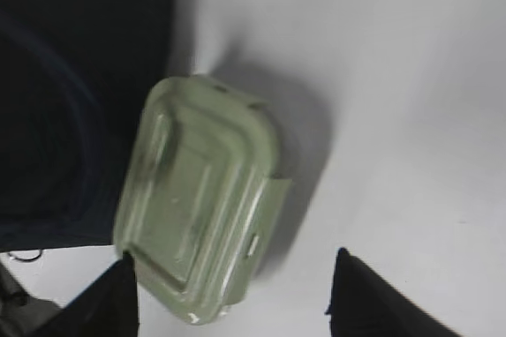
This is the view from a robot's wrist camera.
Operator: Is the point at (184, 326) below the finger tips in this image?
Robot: Yes
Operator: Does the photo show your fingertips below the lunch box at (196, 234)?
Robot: Yes
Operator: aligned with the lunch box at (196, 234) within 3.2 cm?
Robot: No
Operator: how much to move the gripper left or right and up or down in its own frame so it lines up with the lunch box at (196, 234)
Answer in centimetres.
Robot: left: 2.0 / down: 5.3
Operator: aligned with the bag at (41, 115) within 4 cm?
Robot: No
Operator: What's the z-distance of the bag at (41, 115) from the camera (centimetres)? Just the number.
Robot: 24.3
